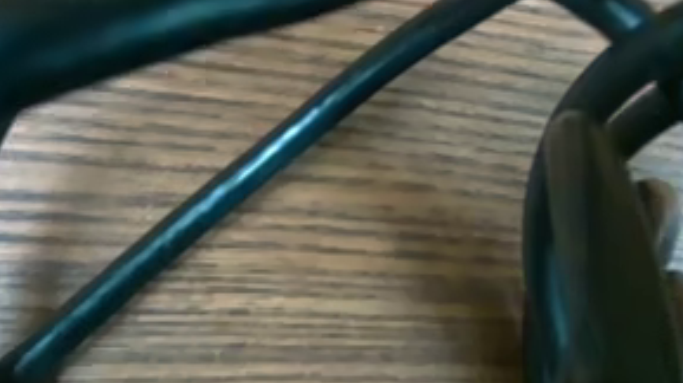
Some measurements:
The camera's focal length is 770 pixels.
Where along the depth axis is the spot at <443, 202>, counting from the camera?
136 mm, roughly.
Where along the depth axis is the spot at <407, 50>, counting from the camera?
126 mm, roughly.
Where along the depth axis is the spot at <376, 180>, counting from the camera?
133 mm, roughly.
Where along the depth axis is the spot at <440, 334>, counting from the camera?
135 mm, roughly.
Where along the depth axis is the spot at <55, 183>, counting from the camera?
121 mm, roughly.
